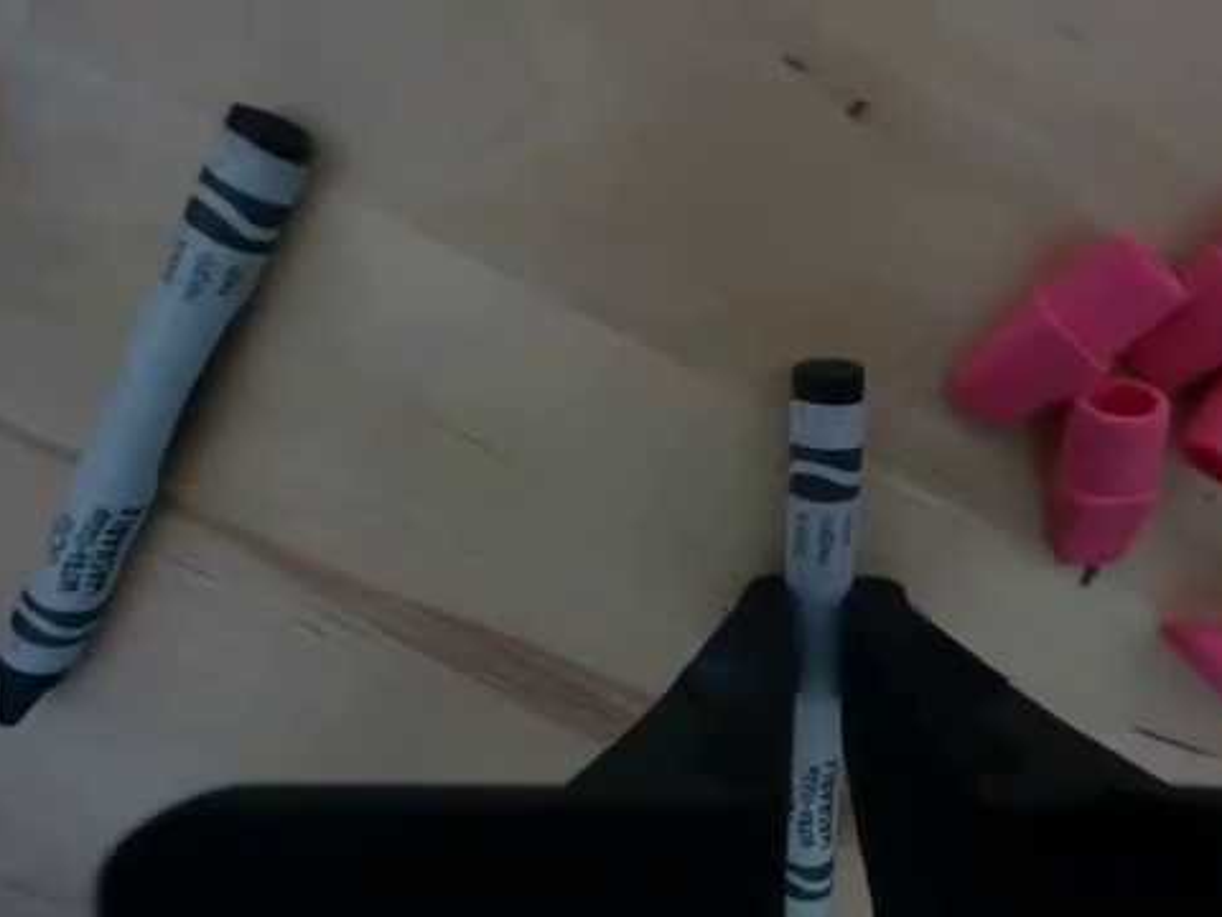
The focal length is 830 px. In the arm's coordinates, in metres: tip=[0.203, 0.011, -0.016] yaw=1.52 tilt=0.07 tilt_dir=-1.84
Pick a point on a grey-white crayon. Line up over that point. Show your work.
Grey-white crayon: pixel (821, 485)
Spot straight below the gripper: (817, 602)
Error right in the image ~ -0.001 m
Error up in the image ~ 0.021 m
Image right, in the arm's axes = (cos(yaw), sin(yaw)) = (cos(1.52), sin(1.52)) = (0.051, 0.999)
Image up, in the arm's axes = (-sin(yaw), cos(yaw)) = (-0.999, 0.051)
Move = error right * image right + error up * image up = -0.001 * (0.051, 0.999) + 0.021 * (-0.999, 0.051) = (-0.021, 0.000) m
New position = tip + move = (0.203, 0.011) + (-0.021, 0.000) = (0.182, 0.011) m
Length of the move = sqrt((-0.021)**2 + 0.000**2) = 0.021 m
Lined up before the move (within 0.02 m)? 0.021 >= 0.02, so no
